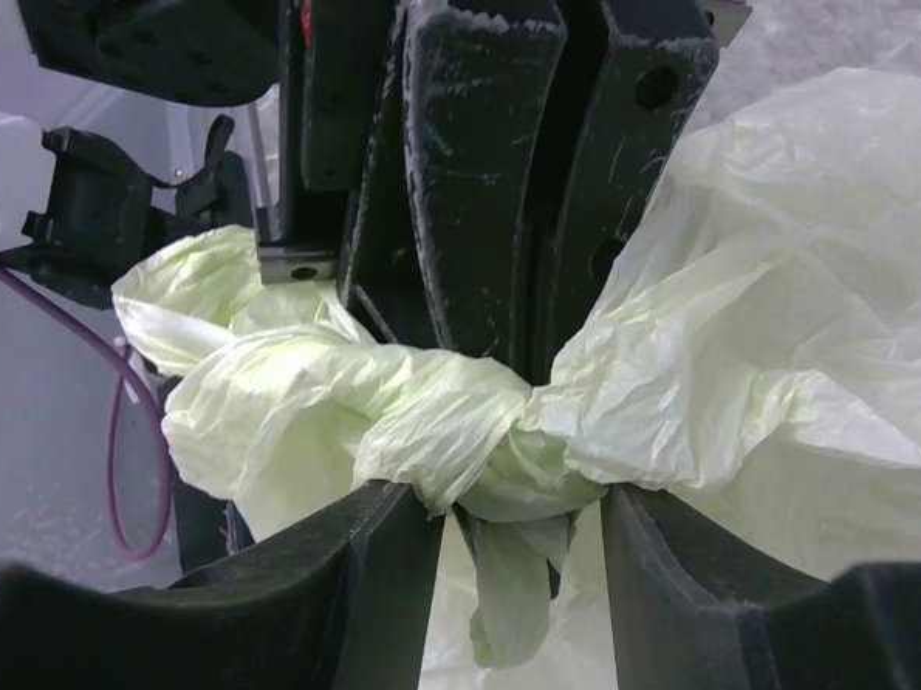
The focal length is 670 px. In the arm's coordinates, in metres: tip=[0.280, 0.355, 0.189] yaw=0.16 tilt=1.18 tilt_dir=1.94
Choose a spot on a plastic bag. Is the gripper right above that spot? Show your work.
Plastic bag: pixel (869, 362)
Spot straight below the gripper: (520, 452)
Gap right in the image ≈ 0.071 m
Gap up in the image ≈ 0.019 m
Image right, in the arm's axes = (cos(yaw), sin(yaw)) = (cos(0.16), sin(0.16)) = (0.987, 0.159)
Image up, in the arm's axes = (-sin(yaw), cos(yaw)) = (-0.159, 0.987)
Move = gap right * image right + gap up * image up = 0.071 * (0.987, 0.159) + 0.019 * (-0.159, 0.987) = (0.067, 0.030) m
Goal = tip + move = (0.280, 0.355) + (0.067, 0.030) = (0.347, 0.385) m
Distance to move = sqrt(0.067^2 + 0.030^2) = 0.073 m
Lined up (within 0.02 m)? 0.073 >= 0.02, so no
